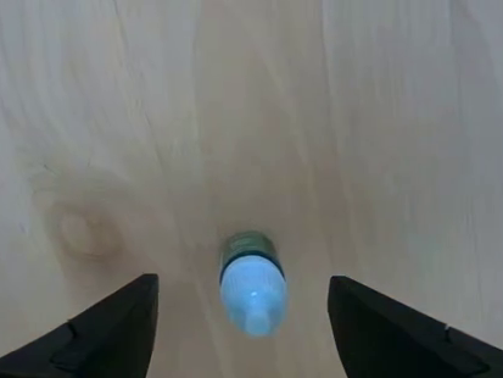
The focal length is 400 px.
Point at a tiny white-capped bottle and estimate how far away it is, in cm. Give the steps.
Position in the image: (252, 272)
Endpoints: (221, 284), (285, 284)
Span in pixels = 285 − 221 = 64 px
Actual span ≈ 1.7 cm
Distance from the camera = focal length × actual span / span in pixels = 400 × 1.7 / 64 = 10.6 cm
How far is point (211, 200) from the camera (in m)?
0.13
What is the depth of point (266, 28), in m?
0.12
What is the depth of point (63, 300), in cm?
14.4
